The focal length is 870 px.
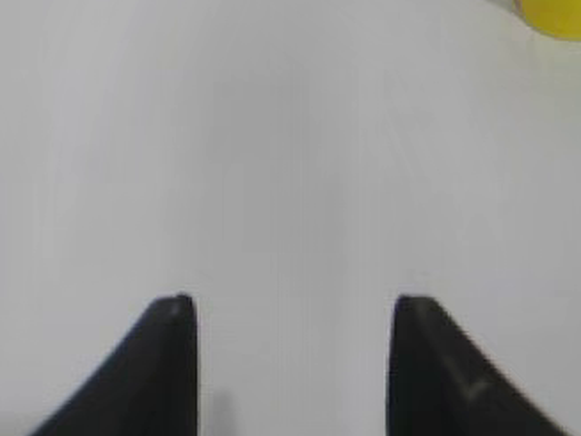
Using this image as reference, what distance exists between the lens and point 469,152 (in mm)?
363

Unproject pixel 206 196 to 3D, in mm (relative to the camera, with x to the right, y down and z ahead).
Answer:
(-34, -9, 354)

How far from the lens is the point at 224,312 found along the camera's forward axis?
0.322m

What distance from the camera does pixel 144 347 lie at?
0.102m

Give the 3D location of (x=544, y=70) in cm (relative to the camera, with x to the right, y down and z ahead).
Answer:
(11.4, -6.6, 39.1)

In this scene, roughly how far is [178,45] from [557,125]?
0.174m

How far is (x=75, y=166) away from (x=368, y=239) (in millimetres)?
126

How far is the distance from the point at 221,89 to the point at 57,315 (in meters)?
0.125

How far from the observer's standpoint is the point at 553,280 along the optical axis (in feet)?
1.073

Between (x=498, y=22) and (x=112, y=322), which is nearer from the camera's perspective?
(x=112, y=322)

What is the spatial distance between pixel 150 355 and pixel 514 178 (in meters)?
0.278

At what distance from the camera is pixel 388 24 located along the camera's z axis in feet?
1.351

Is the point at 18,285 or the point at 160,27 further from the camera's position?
the point at 160,27

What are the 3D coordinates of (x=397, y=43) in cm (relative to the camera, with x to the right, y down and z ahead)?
(5.0, -8.1, 40.3)

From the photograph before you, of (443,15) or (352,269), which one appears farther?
(443,15)

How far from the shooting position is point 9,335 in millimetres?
320

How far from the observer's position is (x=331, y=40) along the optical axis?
0.406 m

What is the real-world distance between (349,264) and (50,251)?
115mm

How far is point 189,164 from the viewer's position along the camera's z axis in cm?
36.4

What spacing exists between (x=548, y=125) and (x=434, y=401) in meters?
0.294

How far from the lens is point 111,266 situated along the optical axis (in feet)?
1.100
